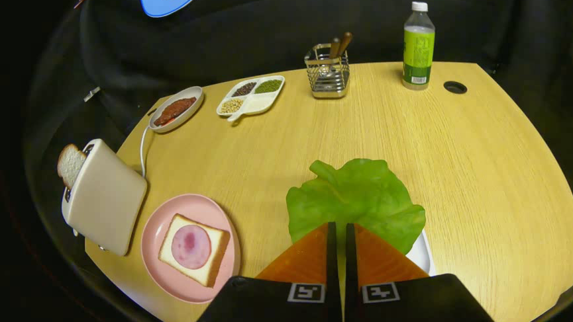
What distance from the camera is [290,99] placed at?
45.5cm

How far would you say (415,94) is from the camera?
0.351 meters

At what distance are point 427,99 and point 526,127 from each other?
22.3 centimetres

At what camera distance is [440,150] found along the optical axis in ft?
0.850

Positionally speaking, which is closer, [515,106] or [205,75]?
[515,106]

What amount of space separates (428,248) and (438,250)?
1.24 inches

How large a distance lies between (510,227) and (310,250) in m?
0.260

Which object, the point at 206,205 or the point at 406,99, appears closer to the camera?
the point at 206,205

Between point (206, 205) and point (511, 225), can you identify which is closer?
point (511, 225)

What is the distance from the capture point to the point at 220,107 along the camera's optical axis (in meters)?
0.500

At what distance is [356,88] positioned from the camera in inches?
16.44

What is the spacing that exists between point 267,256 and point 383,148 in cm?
23.9

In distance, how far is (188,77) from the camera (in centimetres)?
68.9

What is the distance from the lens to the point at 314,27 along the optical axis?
0.477 metres

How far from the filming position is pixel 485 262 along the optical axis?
140mm

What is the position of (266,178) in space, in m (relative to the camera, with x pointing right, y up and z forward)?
(-0.031, -0.031, 0.329)

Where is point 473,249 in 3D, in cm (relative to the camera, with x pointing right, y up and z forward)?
(19.9, -12.8, 15.9)

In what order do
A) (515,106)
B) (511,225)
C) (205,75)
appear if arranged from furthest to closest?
(205,75)
(515,106)
(511,225)

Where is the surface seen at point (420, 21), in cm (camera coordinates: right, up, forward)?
(21.2, 27.6, 24.2)

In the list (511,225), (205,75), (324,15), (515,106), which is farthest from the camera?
(205,75)

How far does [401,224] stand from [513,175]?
0.240 m

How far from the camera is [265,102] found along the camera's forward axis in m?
0.456

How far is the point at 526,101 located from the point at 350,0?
0.690 metres
